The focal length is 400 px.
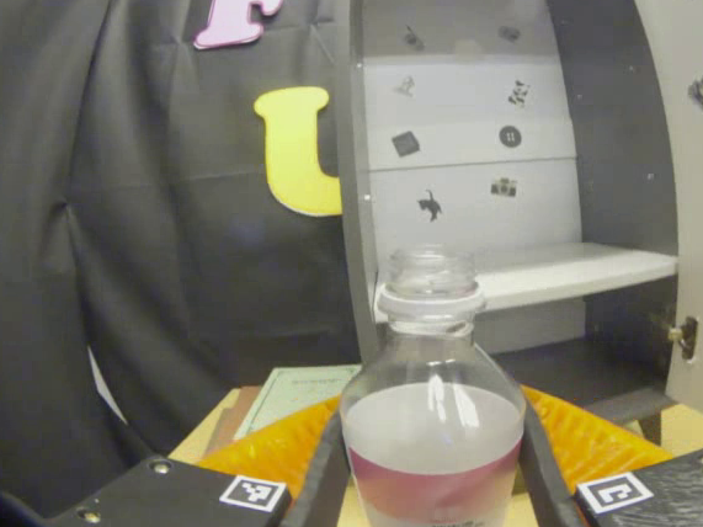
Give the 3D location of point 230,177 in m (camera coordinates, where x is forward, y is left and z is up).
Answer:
(0.780, 0.257, 0.190)

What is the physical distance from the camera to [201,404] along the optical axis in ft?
2.848

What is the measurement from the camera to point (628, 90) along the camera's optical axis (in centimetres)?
36.5

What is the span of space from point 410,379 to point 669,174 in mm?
427

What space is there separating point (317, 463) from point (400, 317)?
0.056 m

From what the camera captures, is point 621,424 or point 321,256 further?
point 321,256

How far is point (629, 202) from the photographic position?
43.0 centimetres

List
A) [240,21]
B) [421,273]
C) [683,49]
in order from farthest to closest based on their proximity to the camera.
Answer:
[240,21] > [683,49] > [421,273]

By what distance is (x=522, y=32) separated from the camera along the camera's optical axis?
0.536m

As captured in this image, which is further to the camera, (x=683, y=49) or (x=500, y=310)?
(x=500, y=310)

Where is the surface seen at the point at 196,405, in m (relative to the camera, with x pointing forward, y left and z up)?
(0.868, 0.394, -0.404)

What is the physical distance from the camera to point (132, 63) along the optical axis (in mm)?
742

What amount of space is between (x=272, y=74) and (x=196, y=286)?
54.0cm

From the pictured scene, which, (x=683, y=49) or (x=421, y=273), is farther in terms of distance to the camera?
(x=683, y=49)

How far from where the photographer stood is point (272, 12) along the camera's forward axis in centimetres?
73.9

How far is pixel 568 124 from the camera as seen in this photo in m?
0.556

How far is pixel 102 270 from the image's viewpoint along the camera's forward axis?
802 millimetres

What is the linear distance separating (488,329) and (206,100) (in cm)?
77.4

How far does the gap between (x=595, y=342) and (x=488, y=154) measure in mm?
411

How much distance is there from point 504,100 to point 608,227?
0.295m

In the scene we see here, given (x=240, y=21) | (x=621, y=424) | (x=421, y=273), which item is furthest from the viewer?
(x=240, y=21)

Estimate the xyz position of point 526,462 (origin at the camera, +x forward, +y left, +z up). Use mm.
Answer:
(101, -49, -74)

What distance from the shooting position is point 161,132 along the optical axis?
77.2cm
